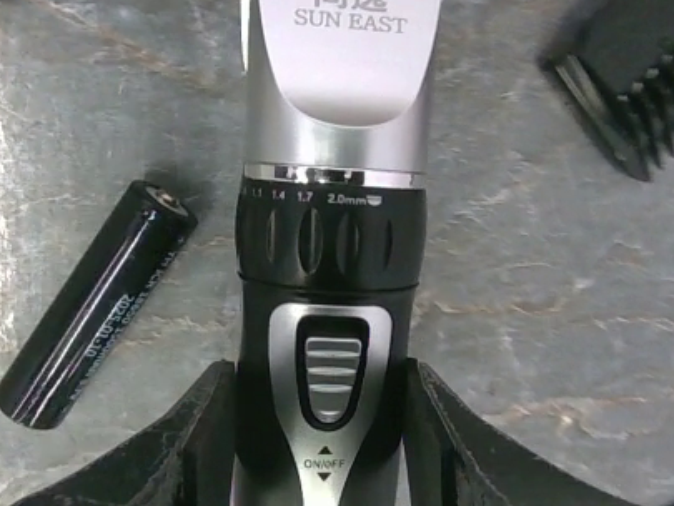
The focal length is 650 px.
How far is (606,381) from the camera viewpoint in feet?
0.657

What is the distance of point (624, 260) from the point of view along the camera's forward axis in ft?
0.619

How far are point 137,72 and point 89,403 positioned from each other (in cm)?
8.9

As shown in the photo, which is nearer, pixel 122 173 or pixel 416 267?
pixel 416 267

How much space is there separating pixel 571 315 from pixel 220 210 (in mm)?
106

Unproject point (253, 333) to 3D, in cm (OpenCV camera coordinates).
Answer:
(-1.6, 1.6, 12.8)

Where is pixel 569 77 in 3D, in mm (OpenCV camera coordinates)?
(58, -43, 163)

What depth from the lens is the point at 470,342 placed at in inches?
7.42

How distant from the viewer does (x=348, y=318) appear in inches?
4.90

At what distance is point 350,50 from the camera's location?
0.117 metres

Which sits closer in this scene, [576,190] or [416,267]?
[416,267]

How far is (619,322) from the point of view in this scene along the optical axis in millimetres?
195

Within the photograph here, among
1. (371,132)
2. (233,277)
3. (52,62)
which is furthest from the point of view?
(233,277)

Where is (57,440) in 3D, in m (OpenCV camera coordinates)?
(-0.078, 0.052, 0.177)

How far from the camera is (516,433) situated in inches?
7.91

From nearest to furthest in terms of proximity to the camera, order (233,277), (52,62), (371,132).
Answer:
(371,132) < (52,62) < (233,277)

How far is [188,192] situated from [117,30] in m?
0.040

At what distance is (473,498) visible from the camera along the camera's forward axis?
0.076 m

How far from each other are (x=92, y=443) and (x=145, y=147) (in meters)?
0.085

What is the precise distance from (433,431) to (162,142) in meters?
0.098

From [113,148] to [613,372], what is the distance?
0.158 metres

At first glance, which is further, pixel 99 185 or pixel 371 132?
pixel 99 185

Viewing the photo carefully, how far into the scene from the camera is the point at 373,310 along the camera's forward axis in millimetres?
125
